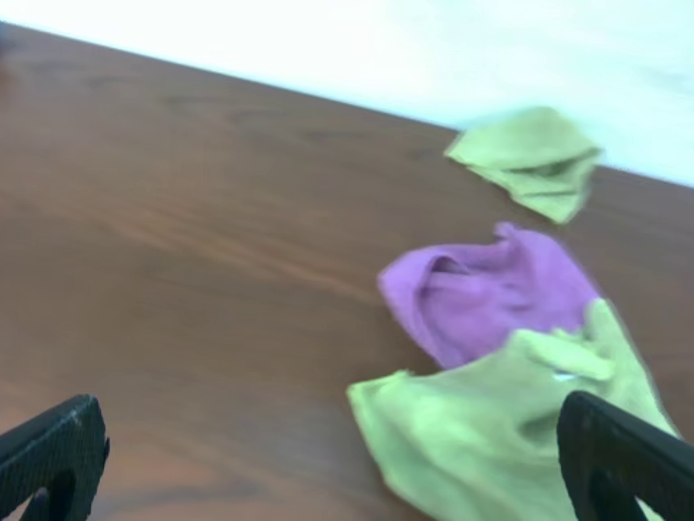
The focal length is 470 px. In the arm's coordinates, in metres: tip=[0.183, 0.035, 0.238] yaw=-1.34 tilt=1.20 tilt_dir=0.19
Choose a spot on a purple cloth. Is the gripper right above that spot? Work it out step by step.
Purple cloth: pixel (467, 291)
Where the gripper would land: below the image
Gap right in the image ≈ 0.140 m
Gap up in the image ≈ 0.217 m
Image right, in the arm's axes = (cos(yaw), sin(yaw)) = (cos(-1.34), sin(-1.34)) = (0.229, -0.973)
Image up, in the arm's axes = (-sin(yaw), cos(yaw)) = (0.973, 0.229)
Move = gap right * image right + gap up * image up = 0.140 * (0.229, -0.973) + 0.217 * (0.973, 0.229) = (0.243, -0.087) m
Target = tip + move = (0.183, 0.035) + (0.243, -0.087) = (0.426, -0.052) m
Length of the move = sqrt(0.243^2 + (-0.087)^2) = 0.258 m
Lined up (within 0.02 m)? 0.258 >= 0.02, so no
